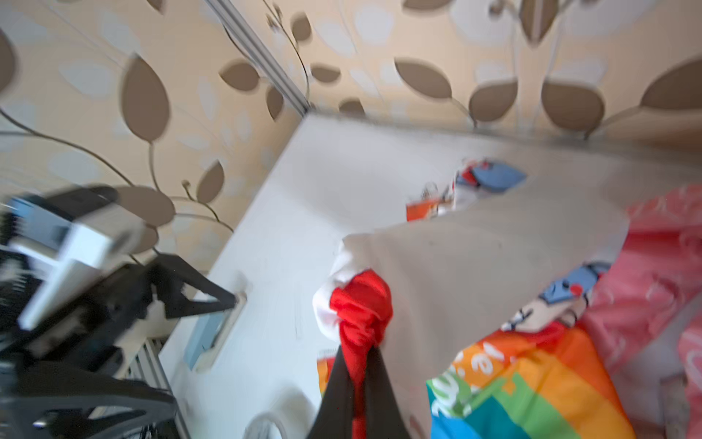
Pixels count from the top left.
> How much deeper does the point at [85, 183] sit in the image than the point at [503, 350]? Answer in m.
Approx. 0.224 metres.
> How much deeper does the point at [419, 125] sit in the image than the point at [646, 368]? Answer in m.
Approx. 0.265 metres.
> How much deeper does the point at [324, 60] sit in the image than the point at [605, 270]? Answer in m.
Approx. 0.252 metres.
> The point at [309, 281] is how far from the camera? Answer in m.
Approx. 0.467 metres.
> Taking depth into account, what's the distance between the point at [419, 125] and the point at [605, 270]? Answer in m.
Approx. 0.354 metres.
